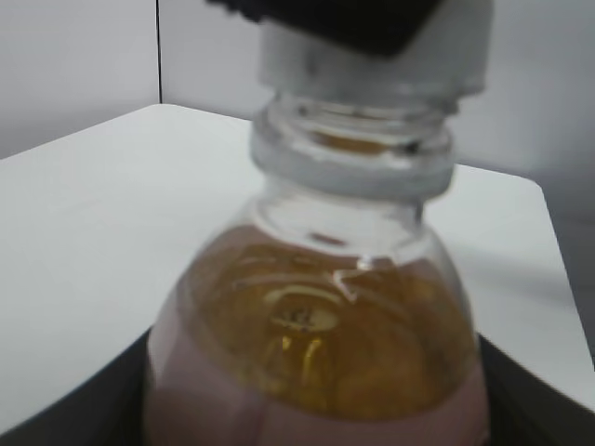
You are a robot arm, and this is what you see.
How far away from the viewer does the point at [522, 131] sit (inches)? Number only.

23.7

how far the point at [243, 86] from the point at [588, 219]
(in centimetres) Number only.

51.9

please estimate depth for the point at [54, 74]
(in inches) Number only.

22.8

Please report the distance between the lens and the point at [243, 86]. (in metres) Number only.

0.702

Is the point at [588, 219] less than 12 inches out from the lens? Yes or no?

No

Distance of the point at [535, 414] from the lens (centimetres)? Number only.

7.8

